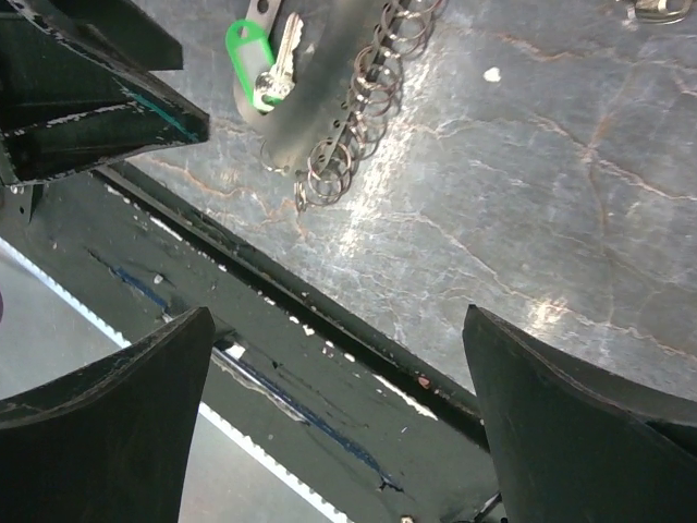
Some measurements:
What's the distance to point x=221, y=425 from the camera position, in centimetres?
Around 35.9 centimetres.

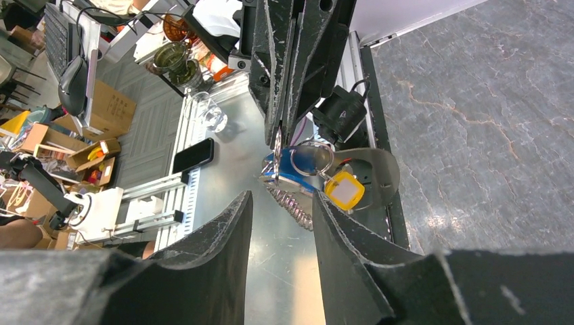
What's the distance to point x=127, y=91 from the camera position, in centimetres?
Around 310.4 centimetres.

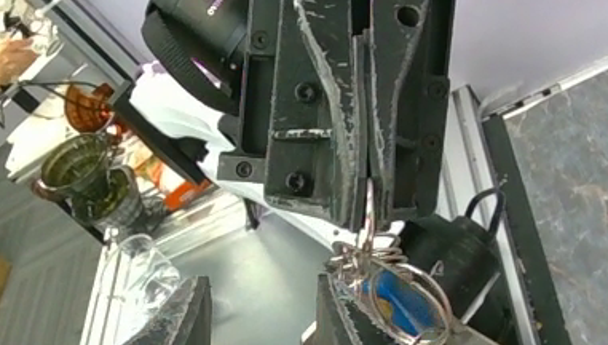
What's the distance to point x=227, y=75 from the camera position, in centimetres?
Around 32.2 centimetres.

